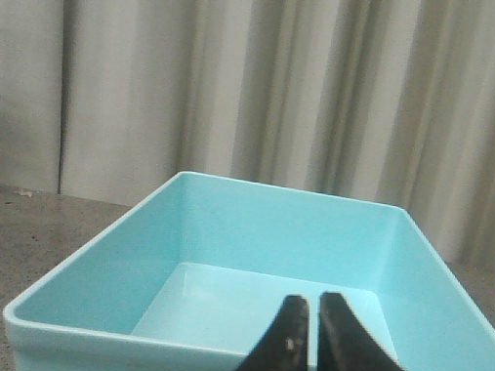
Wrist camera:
Question: Along the gripper's axis, how far is the blue box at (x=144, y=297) ahead of the jaws?
[A] 10.1 inches
[B] 6.3 inches
Answer: A

Question: How far apart sideways are the gripper tips and the blue box, and in what direction?
[A] left 5.4 inches
[B] right 5.4 inches
Answer: A

